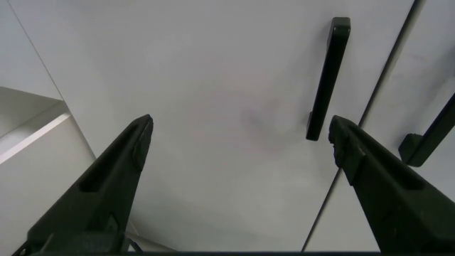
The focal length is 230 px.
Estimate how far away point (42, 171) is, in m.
0.351
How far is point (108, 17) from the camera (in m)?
0.225
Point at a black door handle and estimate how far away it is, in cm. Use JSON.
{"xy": [340, 27], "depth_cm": 15.3}
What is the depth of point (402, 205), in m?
0.071
